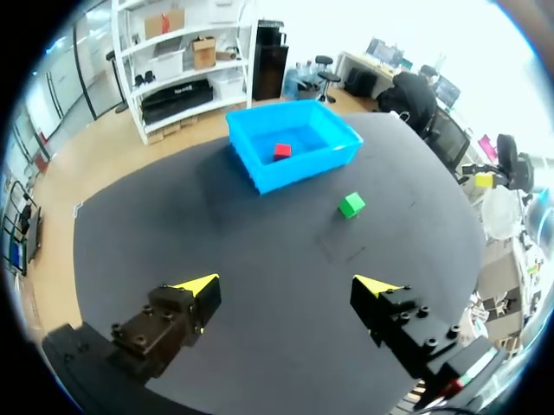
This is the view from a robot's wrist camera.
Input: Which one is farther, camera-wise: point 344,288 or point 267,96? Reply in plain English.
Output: I'd go with point 267,96.
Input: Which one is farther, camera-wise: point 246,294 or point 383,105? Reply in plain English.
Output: I'd go with point 383,105.
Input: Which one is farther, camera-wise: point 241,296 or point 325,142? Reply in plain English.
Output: I'd go with point 325,142.
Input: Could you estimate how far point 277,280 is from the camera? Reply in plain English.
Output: That's 0.245 m.
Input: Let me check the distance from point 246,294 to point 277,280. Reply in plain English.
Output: 0.048 m
